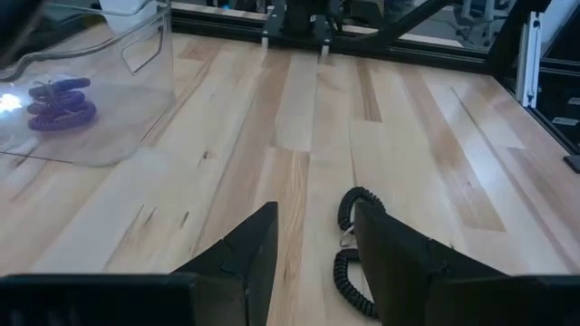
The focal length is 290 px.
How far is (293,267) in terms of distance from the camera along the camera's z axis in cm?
21.5

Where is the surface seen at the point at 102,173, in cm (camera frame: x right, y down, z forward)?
(-17.1, 0.7, 26.4)

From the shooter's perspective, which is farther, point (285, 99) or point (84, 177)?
point (285, 99)

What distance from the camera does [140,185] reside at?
25.9cm

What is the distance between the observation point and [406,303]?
6.9cm

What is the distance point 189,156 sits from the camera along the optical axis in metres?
0.294

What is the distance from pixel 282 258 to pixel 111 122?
9.66 inches

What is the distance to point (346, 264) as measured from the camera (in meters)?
0.218

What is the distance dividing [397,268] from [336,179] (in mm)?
218

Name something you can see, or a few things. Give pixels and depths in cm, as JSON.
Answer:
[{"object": "black coil", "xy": [342, 271], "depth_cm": 21.2}, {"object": "purple spring keychains", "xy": [60, 103], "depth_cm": 30.9}]

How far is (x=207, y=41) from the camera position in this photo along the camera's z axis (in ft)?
1.737

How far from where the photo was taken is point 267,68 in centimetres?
46.8

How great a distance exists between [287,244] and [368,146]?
165mm

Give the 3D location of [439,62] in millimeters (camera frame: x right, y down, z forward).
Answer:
(273, -192, 541)

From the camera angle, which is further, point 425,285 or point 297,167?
point 297,167

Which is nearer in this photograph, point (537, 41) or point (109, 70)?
point (109, 70)

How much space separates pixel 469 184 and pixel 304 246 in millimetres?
197

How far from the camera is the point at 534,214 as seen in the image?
0.282m
